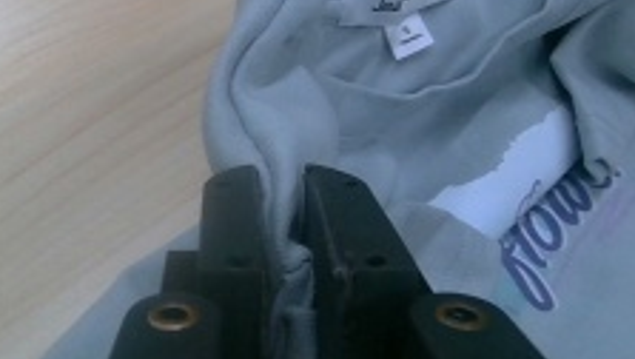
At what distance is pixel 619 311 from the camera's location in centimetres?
25.1

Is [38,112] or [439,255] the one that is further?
[38,112]

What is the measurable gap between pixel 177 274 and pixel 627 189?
253mm

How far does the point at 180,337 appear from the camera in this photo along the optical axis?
0.223ft

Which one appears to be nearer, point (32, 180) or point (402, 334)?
point (402, 334)

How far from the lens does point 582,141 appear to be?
0.898ft

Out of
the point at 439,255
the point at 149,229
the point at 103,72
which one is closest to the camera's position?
the point at 439,255

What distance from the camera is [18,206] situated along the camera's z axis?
20.6cm

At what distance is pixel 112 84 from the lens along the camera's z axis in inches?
9.77

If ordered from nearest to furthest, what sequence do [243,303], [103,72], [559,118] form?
[243,303] < [103,72] < [559,118]

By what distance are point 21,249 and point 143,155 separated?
0.059 m

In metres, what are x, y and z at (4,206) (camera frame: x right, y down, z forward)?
(-0.111, 0.010, 0.204)

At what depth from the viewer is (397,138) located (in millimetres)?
224

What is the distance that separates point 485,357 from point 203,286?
34 millimetres

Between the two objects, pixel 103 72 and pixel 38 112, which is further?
pixel 103 72

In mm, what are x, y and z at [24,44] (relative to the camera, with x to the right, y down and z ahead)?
(-125, -58, 246)

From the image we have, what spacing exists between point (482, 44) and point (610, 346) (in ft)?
0.391

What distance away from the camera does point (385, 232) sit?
3.51 inches

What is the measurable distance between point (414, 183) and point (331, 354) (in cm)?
15.1

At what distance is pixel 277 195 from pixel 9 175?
0.146 metres

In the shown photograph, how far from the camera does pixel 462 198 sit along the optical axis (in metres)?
0.238

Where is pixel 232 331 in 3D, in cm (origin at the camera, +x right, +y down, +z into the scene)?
(-1.1, 2.0, 7.9)

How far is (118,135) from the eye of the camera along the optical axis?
235 millimetres
